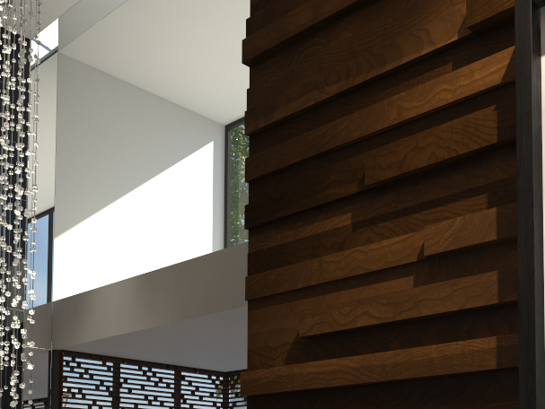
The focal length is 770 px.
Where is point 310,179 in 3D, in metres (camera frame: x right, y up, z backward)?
(0.07, 0.04, -1.47)

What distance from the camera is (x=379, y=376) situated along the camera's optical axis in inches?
48.1

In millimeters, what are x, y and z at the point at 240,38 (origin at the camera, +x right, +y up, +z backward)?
(-316, 1598, -8668)

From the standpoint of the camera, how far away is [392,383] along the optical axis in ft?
4.00

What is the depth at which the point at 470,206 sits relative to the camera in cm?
121

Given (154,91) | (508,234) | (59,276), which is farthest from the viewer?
(154,91)

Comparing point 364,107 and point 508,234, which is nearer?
point 508,234

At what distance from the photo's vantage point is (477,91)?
1.25 m

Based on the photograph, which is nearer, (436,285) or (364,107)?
(436,285)

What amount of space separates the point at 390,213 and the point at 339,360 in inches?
9.9

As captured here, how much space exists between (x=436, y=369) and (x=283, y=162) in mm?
539

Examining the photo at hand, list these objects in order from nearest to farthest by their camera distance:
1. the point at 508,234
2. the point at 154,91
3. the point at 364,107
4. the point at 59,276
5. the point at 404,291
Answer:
the point at 508,234
the point at 404,291
the point at 364,107
the point at 59,276
the point at 154,91

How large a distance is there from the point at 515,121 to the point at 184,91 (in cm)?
873

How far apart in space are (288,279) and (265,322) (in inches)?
3.8

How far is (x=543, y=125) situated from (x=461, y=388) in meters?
0.38

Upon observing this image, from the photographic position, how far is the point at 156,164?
953 centimetres

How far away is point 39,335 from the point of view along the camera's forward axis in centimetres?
786

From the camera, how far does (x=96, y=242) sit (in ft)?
28.4

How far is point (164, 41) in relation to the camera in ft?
28.7

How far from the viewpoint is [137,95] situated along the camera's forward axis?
31.5 ft

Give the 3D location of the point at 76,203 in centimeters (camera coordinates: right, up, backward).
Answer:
(-206, 0, -862)

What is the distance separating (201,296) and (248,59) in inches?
190

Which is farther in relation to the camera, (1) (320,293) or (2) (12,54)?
(2) (12,54)
